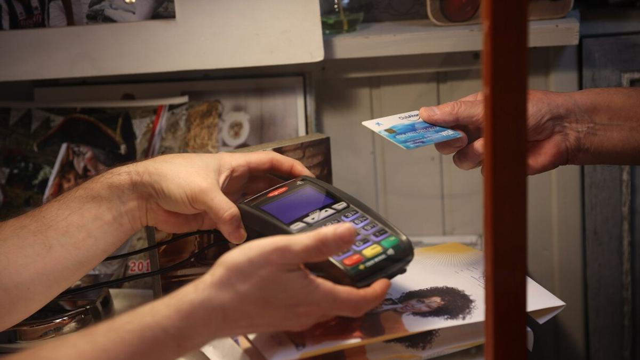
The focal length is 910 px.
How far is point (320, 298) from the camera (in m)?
0.746
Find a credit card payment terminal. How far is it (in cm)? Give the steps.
Location: (325, 212)
Endpoints: (252, 197), (408, 263)
Size in the image = √((408 - 252)² + (263 - 197)²) = 169 px
Real size ≈ 15.5 cm
Distance = focal length · real size / size in the image = 910 · 15.5 / 169 = 83.5 cm
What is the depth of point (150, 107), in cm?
126.2
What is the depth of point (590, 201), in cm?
125.4
